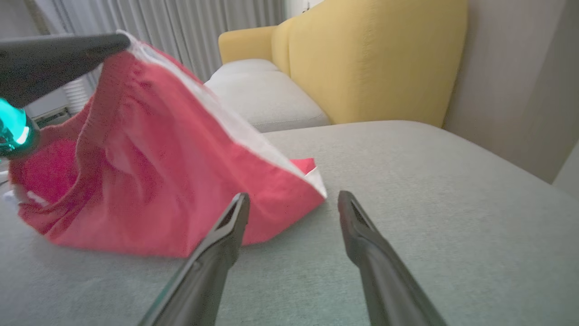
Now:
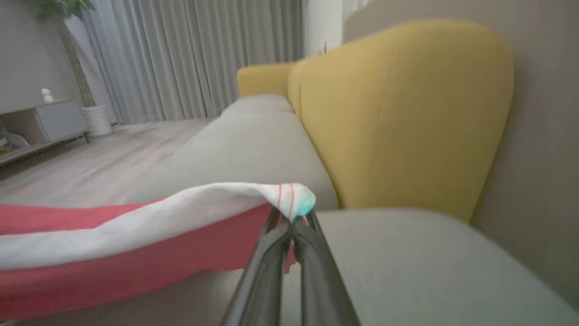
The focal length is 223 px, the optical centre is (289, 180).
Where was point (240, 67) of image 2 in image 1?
[221, 33]
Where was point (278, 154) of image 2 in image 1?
[278, 97]
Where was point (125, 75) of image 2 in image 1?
hidden
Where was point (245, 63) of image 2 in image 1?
[225, 31]
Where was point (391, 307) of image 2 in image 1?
[377, 150]
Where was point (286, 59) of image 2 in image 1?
[266, 23]
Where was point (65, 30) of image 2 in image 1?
[31, 1]
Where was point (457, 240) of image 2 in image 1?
[421, 128]
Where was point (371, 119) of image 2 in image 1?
[358, 52]
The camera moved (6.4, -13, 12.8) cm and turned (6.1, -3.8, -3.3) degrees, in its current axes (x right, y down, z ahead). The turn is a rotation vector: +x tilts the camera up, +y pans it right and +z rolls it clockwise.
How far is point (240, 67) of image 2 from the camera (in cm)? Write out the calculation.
Same point in image 1: (221, 33)
Lens distortion: small
Corrected for the turn = (221, 33) rotated by (-6.1, 3.8, 3.3) degrees = (248, 64)
Disparity in x = 248 − 240 = 8 px, too small to triangulate
Estimated depth ≈ 327.0 cm
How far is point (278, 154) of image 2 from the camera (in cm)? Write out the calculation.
Same point in image 1: (278, 97)
Lens distortion: small
Corrected for the turn = (278, 97) rotated by (-6.1, 3.8, 3.3) degrees = (297, 123)
Disparity in y = 123 − 154 = -31 px
Pixels from centre = 123 − 180 = -57 px
Depth = (focal length × move down − pixels from centre × move ahead) ÷ disparity = (223 × (-13) − (-57) × 12.8) ÷ (-31) = (-2899 − (-729.6)) ÷ (-31) = -2169.4 ÷ (-31) = 70.0 cm
